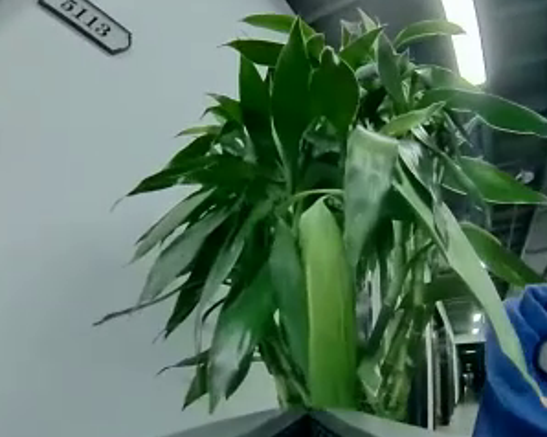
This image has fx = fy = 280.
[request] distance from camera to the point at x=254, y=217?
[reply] Looks like 27.5 cm.
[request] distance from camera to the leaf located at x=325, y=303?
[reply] Looks like 17.1 cm.
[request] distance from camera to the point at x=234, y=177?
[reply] Looks like 38.7 cm.
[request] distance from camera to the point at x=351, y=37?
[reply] Looks like 37.3 cm.
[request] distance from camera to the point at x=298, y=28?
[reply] Looks like 22.9 cm.
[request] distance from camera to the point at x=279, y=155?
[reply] Looks like 41.5 cm.
